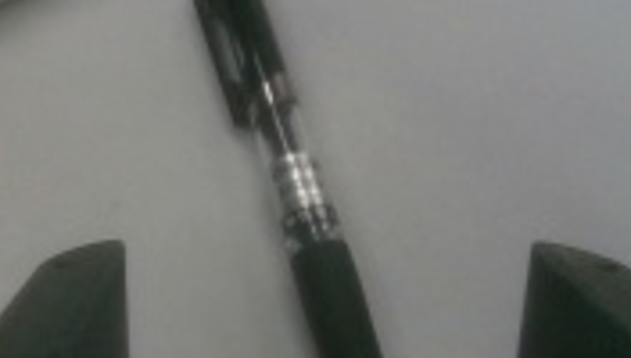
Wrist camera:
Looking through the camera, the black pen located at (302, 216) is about 0.15 meters away.
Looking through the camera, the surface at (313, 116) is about 0.18 meters away.
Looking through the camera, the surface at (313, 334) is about 0.14 meters away.
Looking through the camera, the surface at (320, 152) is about 0.17 meters away.
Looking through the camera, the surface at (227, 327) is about 0.15 meters away.
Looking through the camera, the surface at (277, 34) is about 0.19 meters away.
